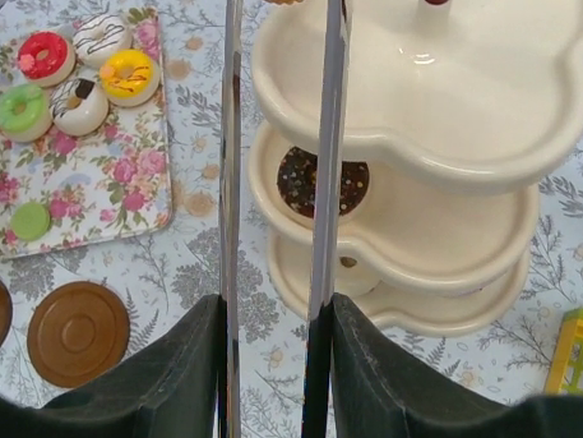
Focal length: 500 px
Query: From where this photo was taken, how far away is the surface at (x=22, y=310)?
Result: 21.0 inches
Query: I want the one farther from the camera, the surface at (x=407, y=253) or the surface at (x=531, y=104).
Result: the surface at (x=407, y=253)
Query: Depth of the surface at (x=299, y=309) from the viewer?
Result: 19.1 inches
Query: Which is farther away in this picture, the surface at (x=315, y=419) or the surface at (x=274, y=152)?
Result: the surface at (x=274, y=152)
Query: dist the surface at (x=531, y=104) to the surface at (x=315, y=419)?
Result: 8.3 inches
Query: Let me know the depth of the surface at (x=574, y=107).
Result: 10.0 inches
